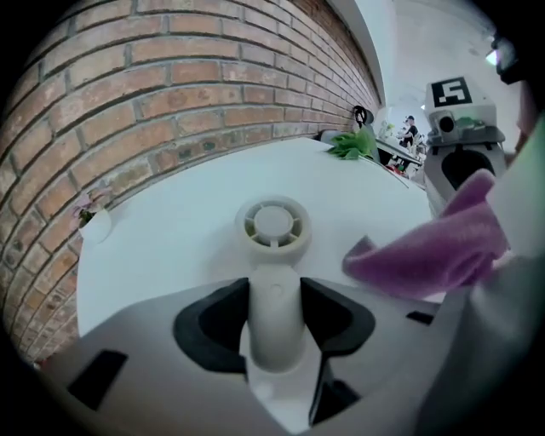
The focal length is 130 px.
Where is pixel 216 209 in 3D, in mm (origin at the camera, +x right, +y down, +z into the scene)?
(-84, -10, 180)

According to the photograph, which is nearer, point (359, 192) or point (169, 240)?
point (169, 240)

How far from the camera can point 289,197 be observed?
209mm

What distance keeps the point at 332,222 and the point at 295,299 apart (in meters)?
0.13

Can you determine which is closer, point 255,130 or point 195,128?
point 195,128

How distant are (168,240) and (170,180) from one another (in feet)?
0.57

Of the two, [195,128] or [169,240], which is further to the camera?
[195,128]

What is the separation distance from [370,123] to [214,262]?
1450mm

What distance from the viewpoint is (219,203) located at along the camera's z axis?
0.621 feet

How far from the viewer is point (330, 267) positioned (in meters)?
0.13

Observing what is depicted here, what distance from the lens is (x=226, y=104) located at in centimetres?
24.2

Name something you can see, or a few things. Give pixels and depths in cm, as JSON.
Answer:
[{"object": "fan handle", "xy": [276, 322], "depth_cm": 7.1}]

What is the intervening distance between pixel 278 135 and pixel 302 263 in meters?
0.46

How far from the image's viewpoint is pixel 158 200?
0.19m

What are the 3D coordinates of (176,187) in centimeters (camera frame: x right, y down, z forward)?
(-19.1, -5.7, 21.4)

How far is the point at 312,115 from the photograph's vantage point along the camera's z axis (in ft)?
1.61

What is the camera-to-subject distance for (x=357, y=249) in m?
0.14

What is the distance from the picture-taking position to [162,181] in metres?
0.23
